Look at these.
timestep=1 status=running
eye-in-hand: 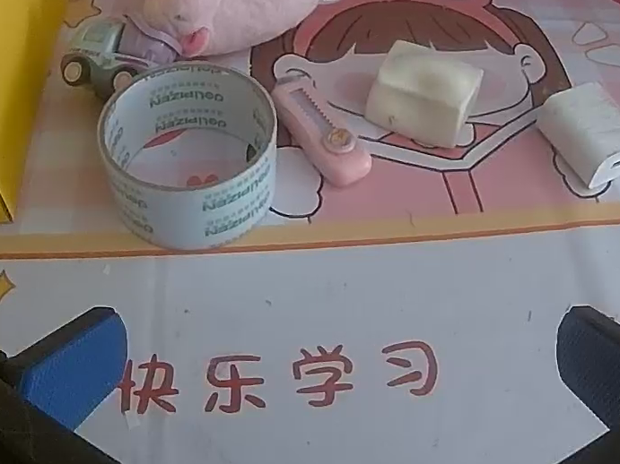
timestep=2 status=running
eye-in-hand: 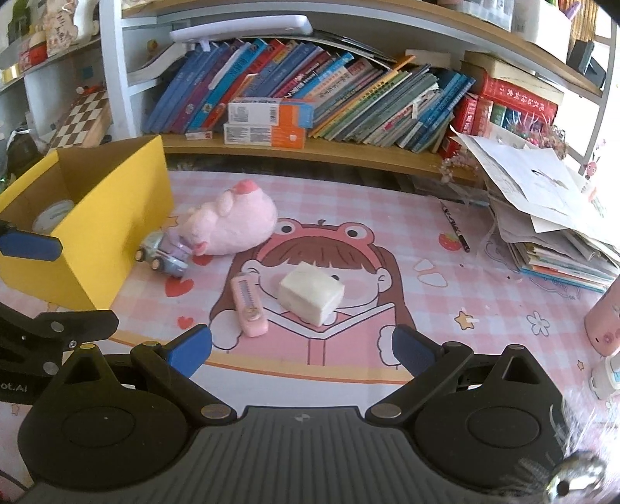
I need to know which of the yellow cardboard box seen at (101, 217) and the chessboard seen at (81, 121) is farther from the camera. The chessboard.
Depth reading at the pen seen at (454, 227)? About 40.4cm.
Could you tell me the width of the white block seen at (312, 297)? About 5.8cm.
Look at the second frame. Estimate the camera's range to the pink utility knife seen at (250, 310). About 26.3cm.
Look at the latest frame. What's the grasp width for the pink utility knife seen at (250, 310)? About 2.6cm.
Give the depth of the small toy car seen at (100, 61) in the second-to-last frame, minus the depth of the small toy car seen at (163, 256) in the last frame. 5.3cm.
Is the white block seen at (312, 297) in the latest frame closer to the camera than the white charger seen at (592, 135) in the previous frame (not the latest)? Yes.
